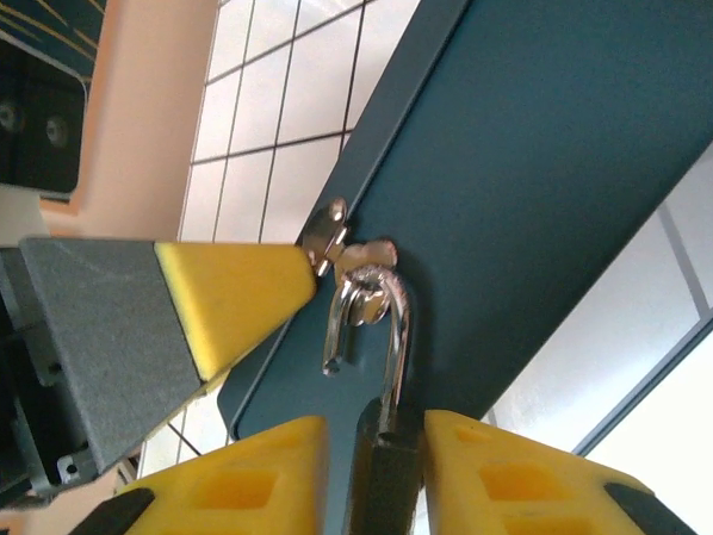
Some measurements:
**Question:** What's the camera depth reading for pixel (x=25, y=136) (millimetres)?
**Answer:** Approx. 145 mm

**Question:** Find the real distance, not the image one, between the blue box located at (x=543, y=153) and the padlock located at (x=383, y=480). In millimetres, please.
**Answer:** Approx. 66 mm

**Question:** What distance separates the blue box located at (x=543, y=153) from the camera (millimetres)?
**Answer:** Approx. 90 mm

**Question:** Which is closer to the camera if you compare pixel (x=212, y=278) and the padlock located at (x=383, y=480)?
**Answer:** The padlock located at (x=383, y=480)

